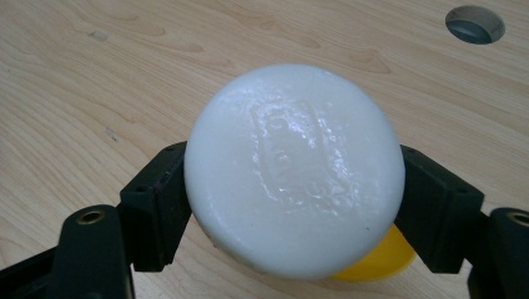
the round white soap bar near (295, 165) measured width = 6.0 centimetres
